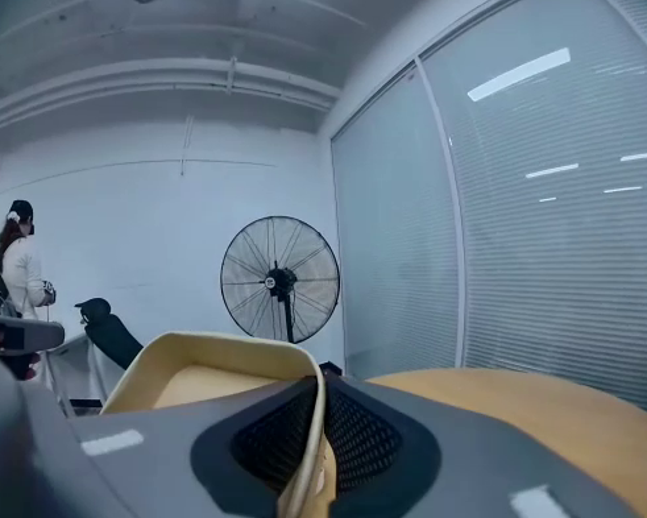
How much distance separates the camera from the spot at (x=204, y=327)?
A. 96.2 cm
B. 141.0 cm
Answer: B
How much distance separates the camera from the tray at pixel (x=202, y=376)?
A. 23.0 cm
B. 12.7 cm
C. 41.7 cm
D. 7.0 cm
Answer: B
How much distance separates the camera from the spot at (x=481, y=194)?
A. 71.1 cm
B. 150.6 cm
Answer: A
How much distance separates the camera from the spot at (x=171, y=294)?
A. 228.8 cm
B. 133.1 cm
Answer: B
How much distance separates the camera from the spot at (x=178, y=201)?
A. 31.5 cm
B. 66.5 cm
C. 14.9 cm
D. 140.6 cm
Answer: D
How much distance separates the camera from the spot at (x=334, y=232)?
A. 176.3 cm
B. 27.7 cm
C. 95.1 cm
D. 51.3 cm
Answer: A
